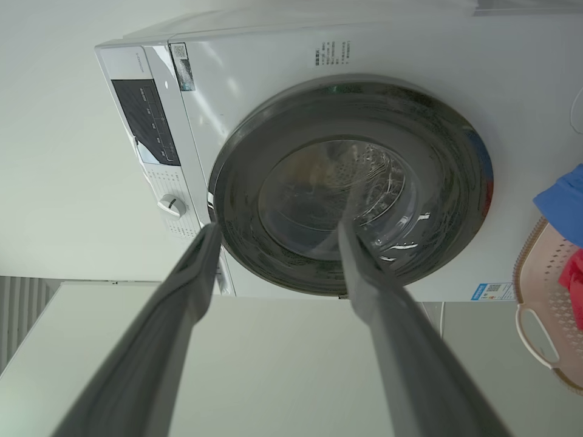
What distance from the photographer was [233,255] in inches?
24.71

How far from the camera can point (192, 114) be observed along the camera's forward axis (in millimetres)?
471

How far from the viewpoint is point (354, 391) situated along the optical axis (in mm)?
1284

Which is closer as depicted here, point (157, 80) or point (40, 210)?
point (157, 80)

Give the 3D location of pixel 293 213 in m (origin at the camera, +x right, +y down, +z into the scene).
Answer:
(0.003, -0.011, 0.626)

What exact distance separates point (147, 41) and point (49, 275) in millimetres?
1992

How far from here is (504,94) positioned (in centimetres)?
43.8

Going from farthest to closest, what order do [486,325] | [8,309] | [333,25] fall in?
[8,309] > [486,325] > [333,25]

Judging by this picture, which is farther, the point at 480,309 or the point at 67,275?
the point at 67,275

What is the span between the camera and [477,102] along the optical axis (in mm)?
447

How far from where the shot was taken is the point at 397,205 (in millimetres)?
615

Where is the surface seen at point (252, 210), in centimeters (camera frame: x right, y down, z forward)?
(-7.6, -1.6, 56.8)

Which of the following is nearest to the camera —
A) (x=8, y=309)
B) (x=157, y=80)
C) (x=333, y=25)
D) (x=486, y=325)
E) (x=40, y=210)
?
(x=333, y=25)

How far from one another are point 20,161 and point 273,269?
1.339m

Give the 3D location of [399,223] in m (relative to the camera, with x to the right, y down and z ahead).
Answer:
(0.219, 0.009, 0.630)

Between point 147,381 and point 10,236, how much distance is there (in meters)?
2.155

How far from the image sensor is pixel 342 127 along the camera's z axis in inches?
17.71

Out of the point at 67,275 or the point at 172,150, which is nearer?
the point at 172,150

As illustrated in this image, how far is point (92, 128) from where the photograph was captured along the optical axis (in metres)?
1.129

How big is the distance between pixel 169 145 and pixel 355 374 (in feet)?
4.120

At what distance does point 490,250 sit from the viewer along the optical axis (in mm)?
641

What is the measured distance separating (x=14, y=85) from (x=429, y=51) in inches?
54.47

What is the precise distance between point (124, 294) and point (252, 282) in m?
1.379
